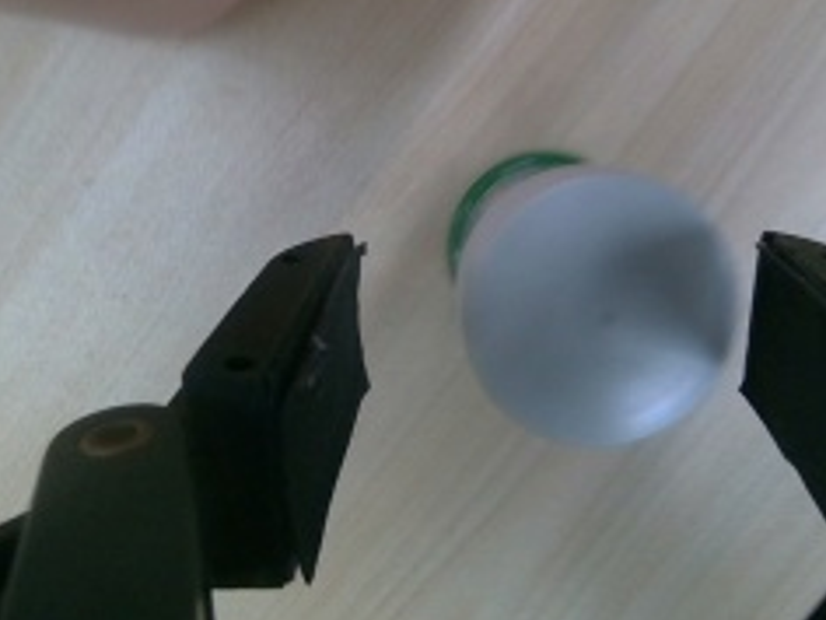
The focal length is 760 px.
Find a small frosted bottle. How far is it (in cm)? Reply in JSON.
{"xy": [596, 324], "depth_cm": 10.7}
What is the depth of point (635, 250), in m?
0.099
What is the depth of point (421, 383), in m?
0.165
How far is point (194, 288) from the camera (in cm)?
15.6
